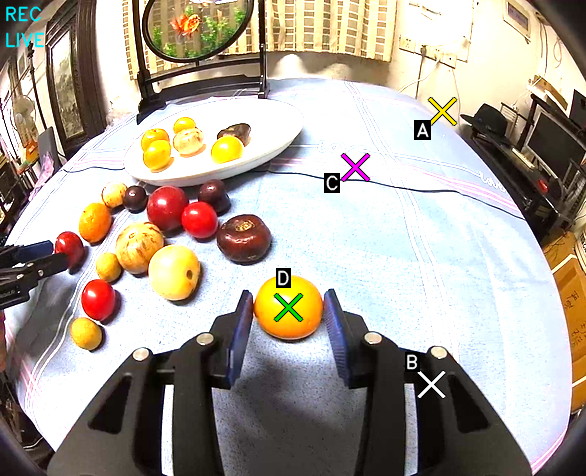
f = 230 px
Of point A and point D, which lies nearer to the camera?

point D

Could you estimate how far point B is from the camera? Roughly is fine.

about 5 cm

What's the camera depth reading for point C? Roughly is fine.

about 24 cm

